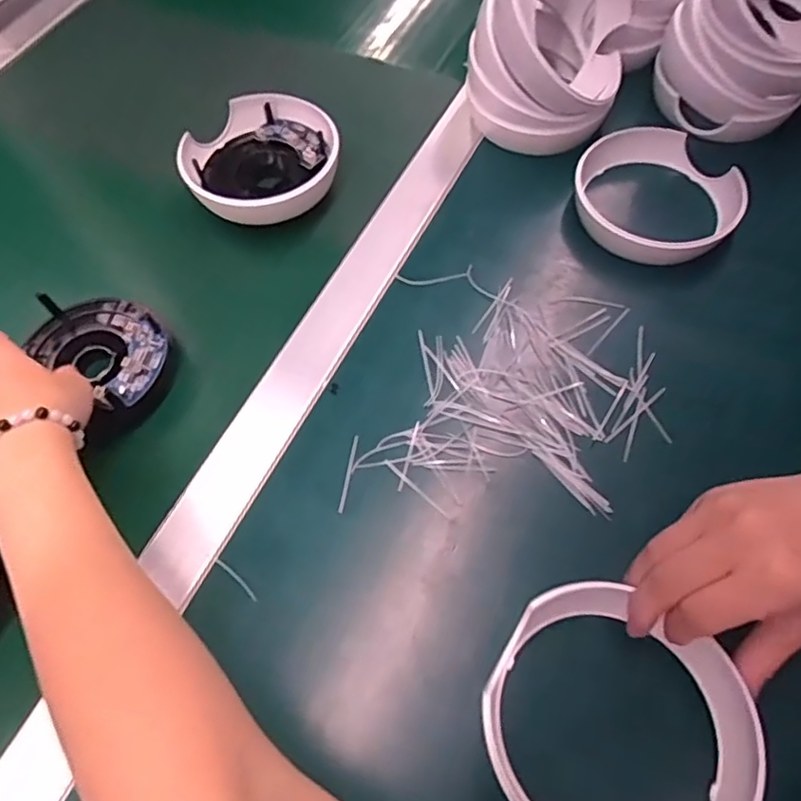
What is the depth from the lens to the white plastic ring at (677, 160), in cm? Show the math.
Opposite edges: (574, 194), (748, 194)
Physical size across the view: about 12.8 cm
Size in pixels = 748 - 574 = 174 px
Focal length: about 610 px
Distance from the camera = focal length * physical size / size in pixels = 610 * 12.8 / 174 = 44.9 cm
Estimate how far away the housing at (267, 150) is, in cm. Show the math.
Opposite edges: (175, 156), (339, 156)
Physical size across the view: about 12.4 cm
Size in pixels = 339 - 175 = 164 px
Distance from the camera = focal length * physical size / size in pixels = 610 * 12.4 / 164 = 46.1 cm
